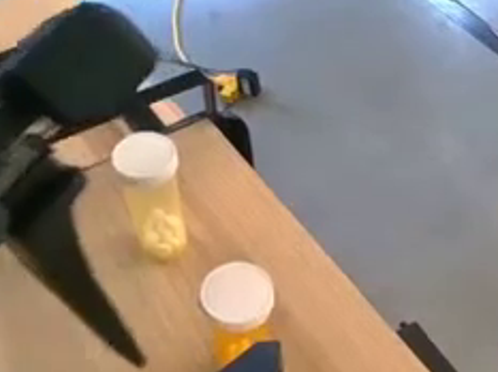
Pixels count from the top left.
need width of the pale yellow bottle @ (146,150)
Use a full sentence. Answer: The width across the pale yellow bottle @ (146,150) works out to 2.3 cm.
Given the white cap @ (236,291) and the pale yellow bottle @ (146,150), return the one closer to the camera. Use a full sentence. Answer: Of the white cap @ (236,291) and the pale yellow bottle @ (146,150), nearest the camera position is the white cap.
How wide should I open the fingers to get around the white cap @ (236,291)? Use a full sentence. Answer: The real width of the white cap @ (236,291) is roughly 2.7 cm.
